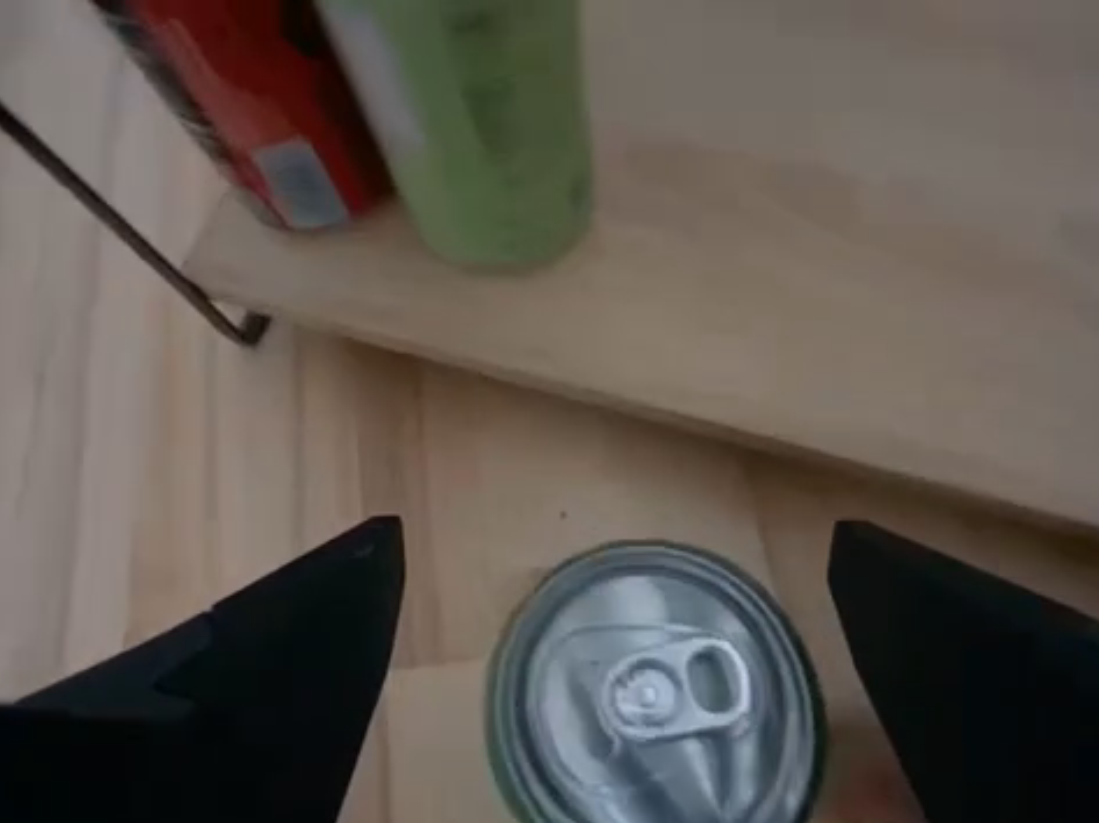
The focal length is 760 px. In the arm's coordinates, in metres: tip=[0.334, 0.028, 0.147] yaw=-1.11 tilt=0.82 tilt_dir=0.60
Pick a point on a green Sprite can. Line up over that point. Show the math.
Green Sprite can: pixel (658, 693)
Going straight down, the gripper lands at: (638, 604)
Offset right in the image ≈ 0.002 m
Offset up in the image ≈ -0.016 m
Image right, in the arm's axes = (cos(yaw), sin(yaw)) = (cos(-1.11), sin(-1.11)) = (0.445, -0.896)
Image up, in the arm's axes = (-sin(yaw), cos(yaw)) = (0.896, 0.445)
Move = offset right · image right + offset up · image up = 0.002 · (0.445, -0.896) + (-0.016) · (0.896, 0.445) = (-0.013, -0.009) m
Goal = tip + move = (0.334, 0.028) + (-0.013, -0.009) = (0.321, 0.019) m
Length of the move = √((-0.013)² + (-0.009)²) = 0.016 m
Lined up before the move (within 0.02 m)? 0.016 < 0.02, so yes
